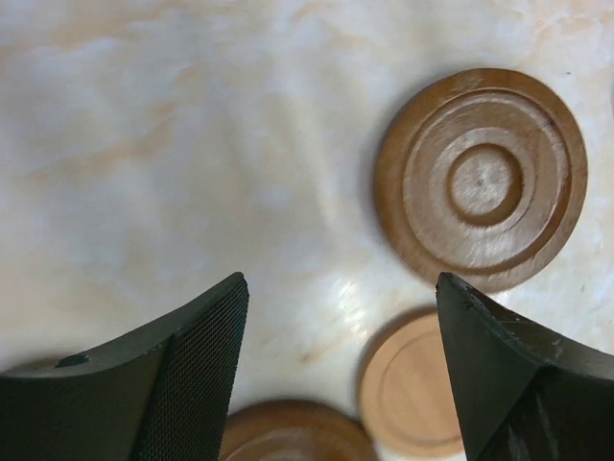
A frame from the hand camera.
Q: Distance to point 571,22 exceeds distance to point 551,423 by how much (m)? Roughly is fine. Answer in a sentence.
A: Relative to the camera, point 571,22 is deeper than point 551,423 by 0.12 m.
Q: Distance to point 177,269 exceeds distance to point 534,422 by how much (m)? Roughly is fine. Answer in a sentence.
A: Relative to the camera, point 177,269 is deeper than point 534,422 by 0.13 m.
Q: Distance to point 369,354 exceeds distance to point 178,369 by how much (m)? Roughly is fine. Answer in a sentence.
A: Relative to the camera, point 369,354 is deeper than point 178,369 by 0.13 m.
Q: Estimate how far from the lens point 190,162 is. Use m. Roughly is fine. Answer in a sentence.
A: In camera coordinates, point 190,162 has a depth of 0.19 m.
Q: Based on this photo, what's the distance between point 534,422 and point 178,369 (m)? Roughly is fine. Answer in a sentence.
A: From point 534,422 to point 178,369 it is 0.07 m.
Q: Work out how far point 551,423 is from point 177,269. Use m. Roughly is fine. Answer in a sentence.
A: From point 551,423 to point 177,269 it is 0.17 m.
